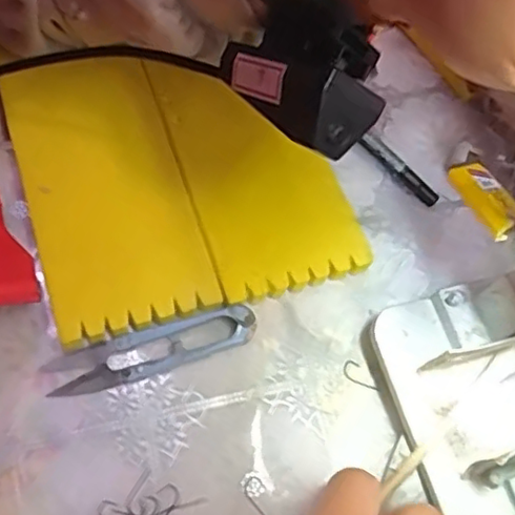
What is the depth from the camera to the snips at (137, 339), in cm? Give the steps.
Edges: (46, 396), (254, 331)
Actual span parallel to the image plane ≈ 10.5 cm
Span in pixels = √((254 − 46)² + (396 − 331)²) = 218 px
Focal length ≈ 660 px
Distance from the camera = focal length × actual span / span in pixels = 660 × 10.5 / 218 = 31.8 cm
